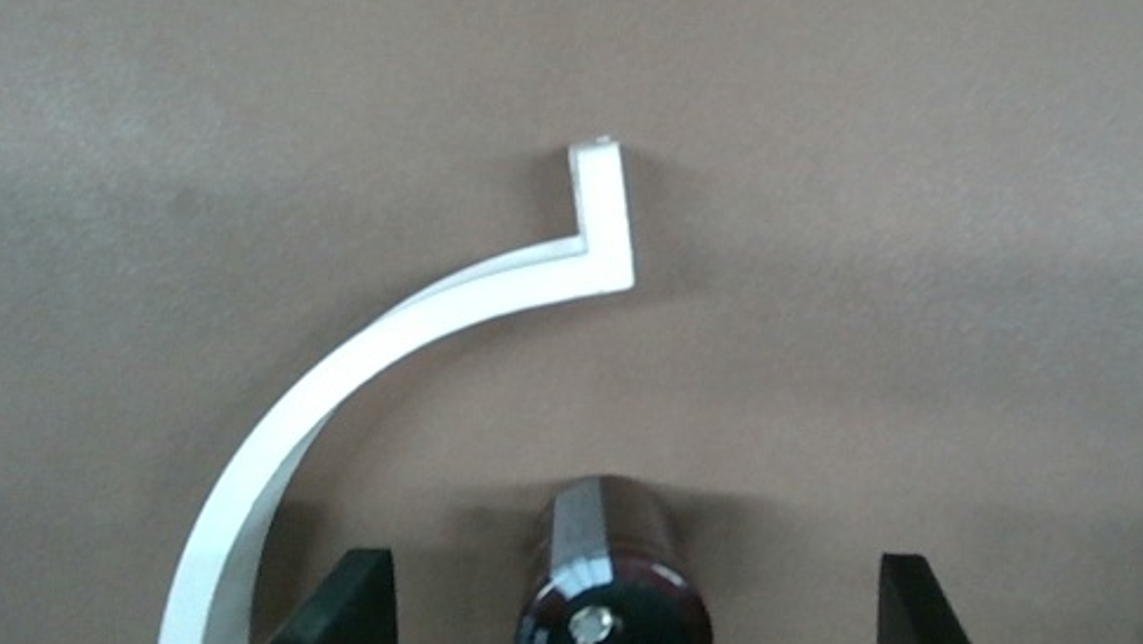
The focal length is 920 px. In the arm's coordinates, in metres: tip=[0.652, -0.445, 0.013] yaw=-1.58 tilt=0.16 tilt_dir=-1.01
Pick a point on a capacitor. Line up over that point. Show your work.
Capacitor: at (616, 628)
Where the gripper would land: (635, 613)
Error right in the picture ≈ -0.005 m
Error up in the picture ≈ 0.009 m
Picture right, in the arm's axes = (cos(yaw), sin(yaw)) = (cos(-1.58), sin(-1.58)) = (-0.009, -1.000)
Picture up, in the arm's axes = (-sin(yaw), cos(yaw)) = (1.000, -0.009)
Move = error right * picture right + error up * picture up = -0.005 * (-0.009, -1.000) + 0.009 * (1.000, -0.009) = (0.009, 0.005) m
Goal = tip + move = (0.652, -0.445) + (0.009, 0.005) = (0.661, -0.440) m
Length of the move = sqrt(0.009^2 + 0.005^2) = 0.010 m
Already lined up (within 0.02 m)? 0.010 < 0.02, so yes
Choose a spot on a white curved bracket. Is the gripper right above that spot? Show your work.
White curved bracket: at (206, 621)
Where the gripper would land: (635, 613)
Error right in the picture ≈ -0.071 m
Error up in the picture ≈ 0.005 m
Picture right, in the arm's axes = (cos(yaw), sin(yaw)) = (cos(-1.58), sin(-1.58)) = (-0.009, -1.000)
Picture up, in the arm's axes = (-sin(yaw), cos(yaw)) = (1.000, -0.009)
Move = error right * picture right + error up * picture up = -0.071 * (-0.009, -1.000) + 0.005 * (1.000, -0.009) = (0.006, 0.071) m
Goal = tip + move = (0.652, -0.445) + (0.006, 0.071) = (0.658, -0.374) m
Length of the move = sqrt(0.006^2 + 0.071^2) = 0.071 m
Lined up (within 0.02 m)? 0.071 >= 0.02, so no
